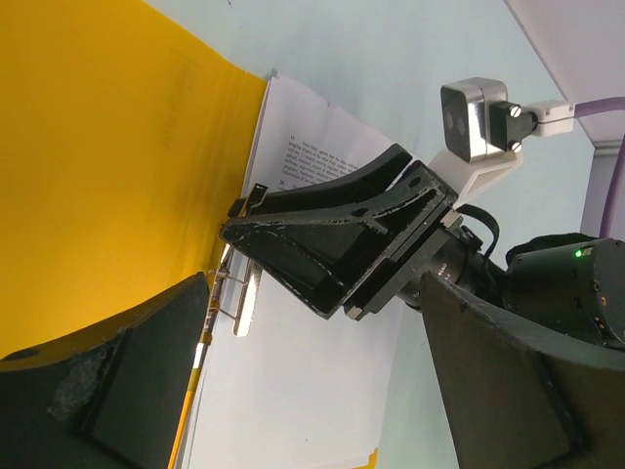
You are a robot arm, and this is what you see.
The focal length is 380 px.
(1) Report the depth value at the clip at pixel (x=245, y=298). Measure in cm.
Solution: 25.5 centimeters
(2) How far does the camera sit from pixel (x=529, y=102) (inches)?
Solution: 22.7 inches
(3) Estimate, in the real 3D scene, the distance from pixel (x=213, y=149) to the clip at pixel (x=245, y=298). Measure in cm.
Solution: 10.1 centimeters
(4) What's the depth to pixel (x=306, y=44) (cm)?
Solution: 29.6 centimeters
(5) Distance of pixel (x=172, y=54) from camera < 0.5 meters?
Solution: Yep
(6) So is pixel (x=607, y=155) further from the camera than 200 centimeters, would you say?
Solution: Nope
